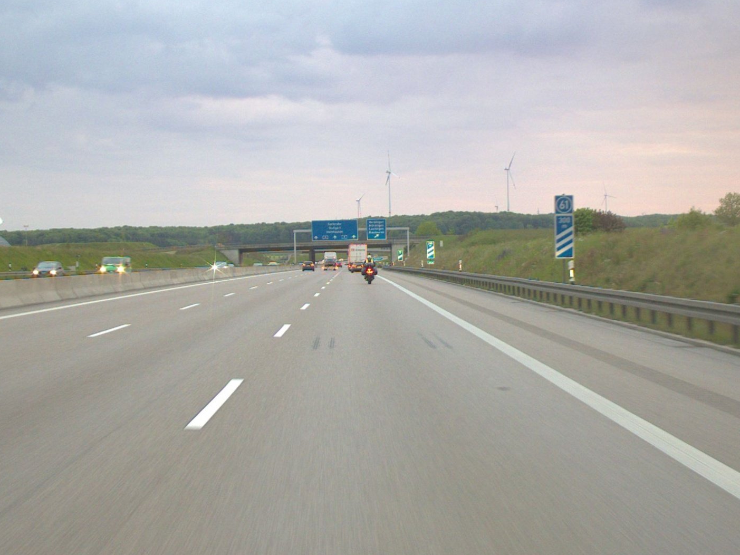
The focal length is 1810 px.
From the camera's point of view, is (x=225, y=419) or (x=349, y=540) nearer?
(x=349, y=540)

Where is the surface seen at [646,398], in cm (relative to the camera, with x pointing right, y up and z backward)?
(286, -124, -1875)

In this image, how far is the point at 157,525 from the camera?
993 cm

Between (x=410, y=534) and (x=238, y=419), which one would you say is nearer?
(x=410, y=534)

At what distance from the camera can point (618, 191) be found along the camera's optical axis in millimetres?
62056

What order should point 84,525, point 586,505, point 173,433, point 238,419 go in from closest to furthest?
point 84,525 < point 586,505 < point 173,433 < point 238,419

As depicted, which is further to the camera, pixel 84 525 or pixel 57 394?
pixel 57 394

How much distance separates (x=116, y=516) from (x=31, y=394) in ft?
29.5

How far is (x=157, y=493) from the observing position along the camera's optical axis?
11240 millimetres

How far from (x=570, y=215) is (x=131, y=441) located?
1901 inches

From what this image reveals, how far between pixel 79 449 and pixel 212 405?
385 centimetres

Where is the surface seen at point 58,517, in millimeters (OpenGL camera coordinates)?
(-1777, -1359, -10289)

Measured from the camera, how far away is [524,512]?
34.4ft

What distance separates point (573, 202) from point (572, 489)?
51255mm

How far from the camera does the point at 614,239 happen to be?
2950 inches

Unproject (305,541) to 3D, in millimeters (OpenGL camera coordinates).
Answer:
(-337, -1375, -9497)

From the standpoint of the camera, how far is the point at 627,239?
235 feet

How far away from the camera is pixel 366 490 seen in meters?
11.4

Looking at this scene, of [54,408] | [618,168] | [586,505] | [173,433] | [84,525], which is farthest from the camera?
[618,168]

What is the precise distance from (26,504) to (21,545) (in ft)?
5.21

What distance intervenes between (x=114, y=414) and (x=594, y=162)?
153 ft

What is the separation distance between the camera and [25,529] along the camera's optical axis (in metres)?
9.78

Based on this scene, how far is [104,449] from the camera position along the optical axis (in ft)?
45.1
